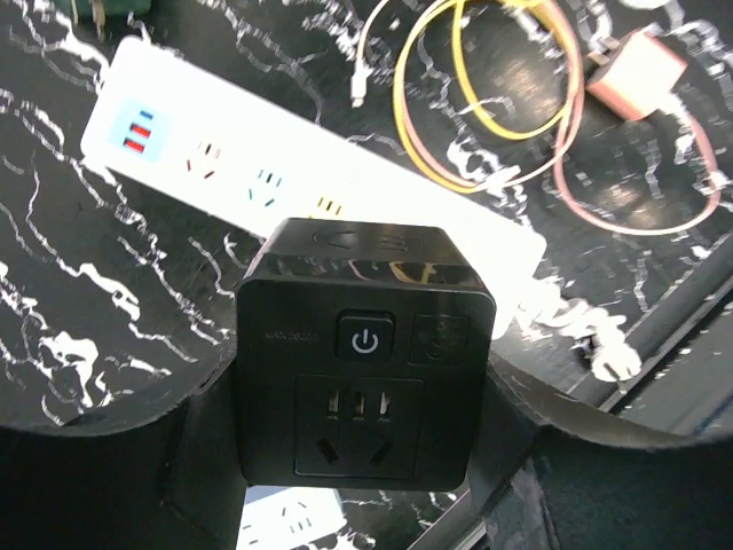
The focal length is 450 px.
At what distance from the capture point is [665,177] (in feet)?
1.099

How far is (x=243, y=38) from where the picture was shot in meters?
0.301

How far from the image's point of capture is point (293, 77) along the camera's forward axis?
30.6 centimetres

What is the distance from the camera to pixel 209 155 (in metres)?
0.279

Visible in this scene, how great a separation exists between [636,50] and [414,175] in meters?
0.173

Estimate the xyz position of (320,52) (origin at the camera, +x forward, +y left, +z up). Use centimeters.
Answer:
(30.6, 3.3, 15.6)

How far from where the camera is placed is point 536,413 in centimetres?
8.1

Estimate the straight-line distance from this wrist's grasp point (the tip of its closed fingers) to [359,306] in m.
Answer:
0.053

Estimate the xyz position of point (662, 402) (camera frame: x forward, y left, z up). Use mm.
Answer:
(354, -236, -99)

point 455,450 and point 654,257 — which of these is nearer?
point 455,450

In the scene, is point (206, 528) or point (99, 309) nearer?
point (206, 528)

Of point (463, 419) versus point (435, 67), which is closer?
point (463, 419)

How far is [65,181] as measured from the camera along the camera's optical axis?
11.92 inches

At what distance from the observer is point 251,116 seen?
0.279 metres

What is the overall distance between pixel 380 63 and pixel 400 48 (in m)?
0.017

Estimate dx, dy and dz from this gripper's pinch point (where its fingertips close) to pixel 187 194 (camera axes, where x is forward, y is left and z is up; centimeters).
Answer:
(13.2, 11.2, 7.3)

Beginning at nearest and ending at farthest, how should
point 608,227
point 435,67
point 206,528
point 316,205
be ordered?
point 206,528 → point 316,205 → point 435,67 → point 608,227

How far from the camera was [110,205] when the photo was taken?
1.007 feet

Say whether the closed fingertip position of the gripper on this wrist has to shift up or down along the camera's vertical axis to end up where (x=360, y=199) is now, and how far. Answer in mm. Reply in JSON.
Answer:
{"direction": "up", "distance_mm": 71}

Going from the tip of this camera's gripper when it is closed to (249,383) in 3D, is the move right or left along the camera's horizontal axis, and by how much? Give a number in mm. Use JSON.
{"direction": "left", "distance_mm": 26}

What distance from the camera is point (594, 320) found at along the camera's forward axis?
315 mm

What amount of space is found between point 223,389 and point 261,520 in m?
0.262

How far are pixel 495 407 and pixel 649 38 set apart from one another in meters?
0.316

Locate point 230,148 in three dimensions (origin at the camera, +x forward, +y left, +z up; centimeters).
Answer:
(28.0, 8.6, 8.2)

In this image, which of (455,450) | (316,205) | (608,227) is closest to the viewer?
(455,450)

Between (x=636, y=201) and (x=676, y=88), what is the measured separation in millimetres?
86

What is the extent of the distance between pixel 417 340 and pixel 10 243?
1.085ft
